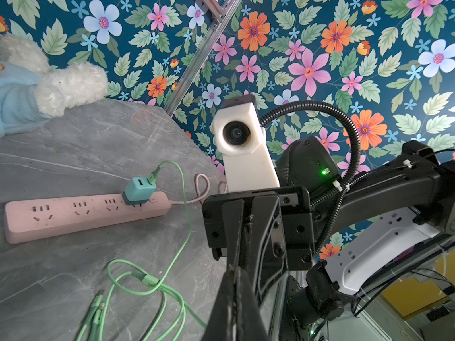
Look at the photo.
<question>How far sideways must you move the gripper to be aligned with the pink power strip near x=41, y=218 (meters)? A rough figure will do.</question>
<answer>0.25 meters left</answer>
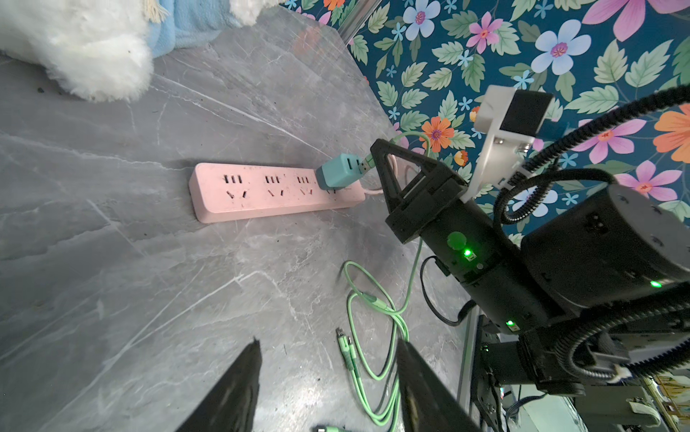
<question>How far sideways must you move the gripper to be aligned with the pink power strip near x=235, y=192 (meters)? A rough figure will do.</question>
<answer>0.09 meters left</answer>
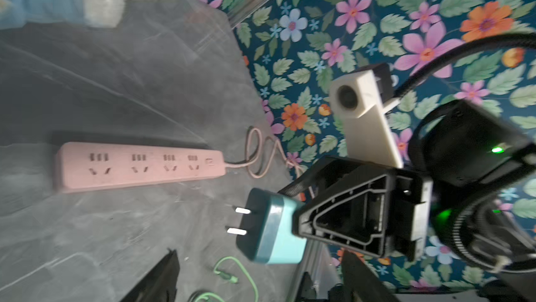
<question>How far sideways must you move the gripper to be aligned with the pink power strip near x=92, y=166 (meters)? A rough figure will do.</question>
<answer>0.18 meters left</answer>
